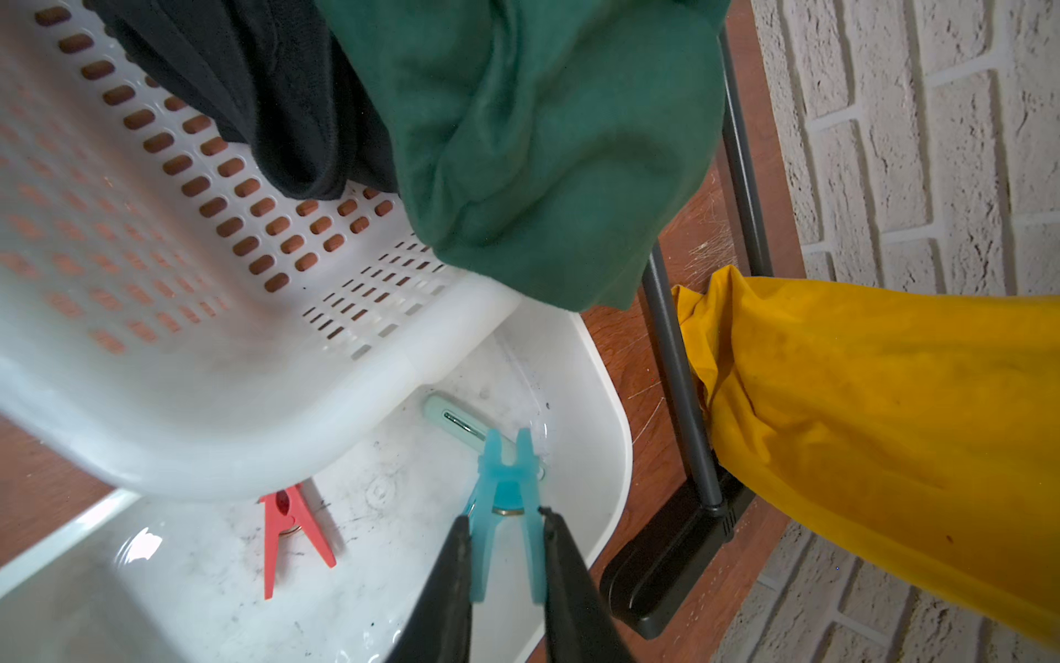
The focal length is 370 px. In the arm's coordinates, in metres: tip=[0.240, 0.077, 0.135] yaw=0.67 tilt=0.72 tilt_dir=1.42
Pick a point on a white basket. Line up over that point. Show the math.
White basket: pixel (226, 321)
Spot straight below the gripper: (387, 423)
Offset right in the picture ≈ -0.068 m
Offset up in the picture ≈ 0.051 m
Picture right, in the arm's axes = (cos(yaw), sin(yaw)) = (cos(0.67), sin(0.67)) = (0.784, 0.621)
Picture up, in the arm's axes = (-sin(yaw), cos(yaw)) = (-0.621, 0.784)
Move = offset right * picture right + offset up * picture up = -0.068 * (0.784, 0.621) + 0.051 * (-0.621, 0.784) = (-0.085, -0.002) m
Goal = tip + move = (0.240, 0.077) + (-0.085, -0.002) = (0.155, 0.075) m
Length of the move = sqrt((-0.085)^2 + (-0.002)^2) = 0.085 m
Lined up already (within 0.02 m)? 0.085 >= 0.02, so no
